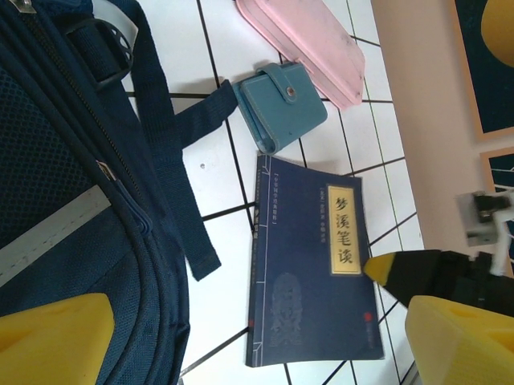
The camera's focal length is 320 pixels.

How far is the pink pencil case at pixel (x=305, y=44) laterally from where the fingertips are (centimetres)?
4.9 centimeters to the right

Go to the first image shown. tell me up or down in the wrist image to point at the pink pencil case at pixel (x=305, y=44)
up

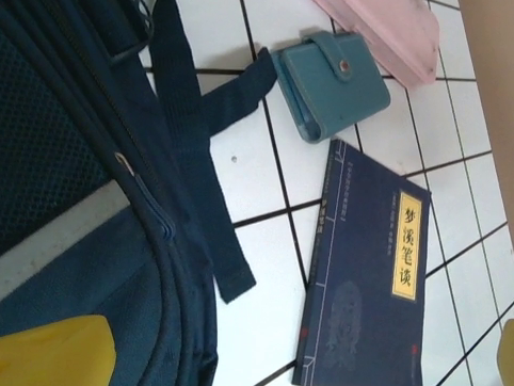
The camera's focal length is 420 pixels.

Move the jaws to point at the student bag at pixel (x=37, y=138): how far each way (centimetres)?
8.3 centimeters to the left, 2.7 centimeters up

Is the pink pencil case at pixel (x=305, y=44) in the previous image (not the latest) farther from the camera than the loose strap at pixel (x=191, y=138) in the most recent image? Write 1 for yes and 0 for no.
1

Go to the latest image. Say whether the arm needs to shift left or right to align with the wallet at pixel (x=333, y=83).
right

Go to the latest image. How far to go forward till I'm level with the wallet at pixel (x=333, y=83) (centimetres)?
26.1 centimeters

